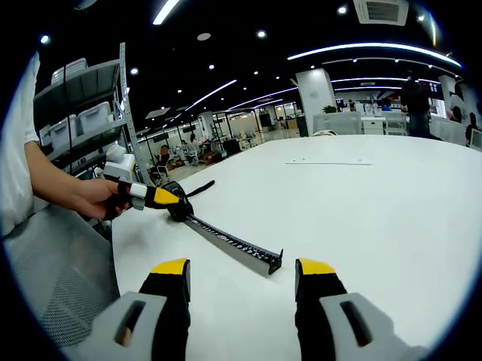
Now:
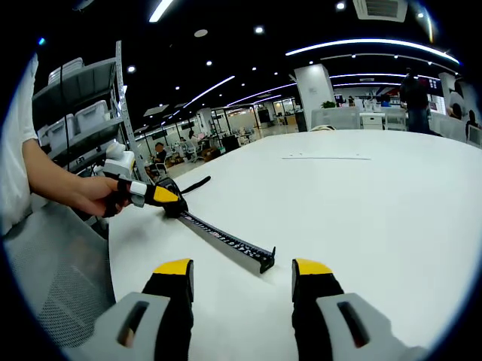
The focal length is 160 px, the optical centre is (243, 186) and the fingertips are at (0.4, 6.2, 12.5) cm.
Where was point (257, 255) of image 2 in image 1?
[265, 257]
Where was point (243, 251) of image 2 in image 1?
[251, 254]
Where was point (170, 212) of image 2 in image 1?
[175, 215]
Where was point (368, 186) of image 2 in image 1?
[369, 190]
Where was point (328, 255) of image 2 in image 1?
[331, 256]
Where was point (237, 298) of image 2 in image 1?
[246, 298]
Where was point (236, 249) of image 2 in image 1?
[244, 252]
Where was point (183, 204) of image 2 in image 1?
[189, 207]
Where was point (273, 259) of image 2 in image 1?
[280, 260]
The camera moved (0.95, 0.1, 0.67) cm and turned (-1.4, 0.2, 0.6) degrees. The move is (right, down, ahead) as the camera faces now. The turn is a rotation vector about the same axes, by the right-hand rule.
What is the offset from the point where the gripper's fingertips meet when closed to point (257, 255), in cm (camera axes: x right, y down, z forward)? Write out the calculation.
Match in image 1: (265, 257)
Lens distortion: small
Corrected for the turn = (265, 257) rotated by (1.4, -0.2, -0.6) degrees = (265, 252)
Disparity in x = 265 − 257 = 8 px, too small to triangulate
Depth by eye ≈ 16.2 cm
Right of the camera ≈ 1.5 cm
Down from the camera ≈ 7.5 cm
From the fingertips = (right, down, depth) − fingertips = (1.5, 7.5, 16.2) − (0.4, 6.2, 12.5) = (1.1, 1.3, 3.7) cm
Between the fingers? no
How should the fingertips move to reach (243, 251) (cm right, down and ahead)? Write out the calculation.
Match in image 1: (251, 254)
Lens distortion: small
Corrected for the turn = (251, 254) rotated by (1.4, -0.2, -0.6) degrees = (251, 249)
Disparity in x = 251 − 243 = 8 px, too small to triangulate
Depth by eye ≈ 17.6 cm
Right of the camera ≈ 0.0 cm
Down from the camera ≈ 7.6 cm
From the fingertips = (right, down, depth) − fingertips = (0.0, 7.6, 17.6) − (0.4, 6.2, 12.5) = (-0.4, 1.4, 5.1) cm
Between the fingers? no
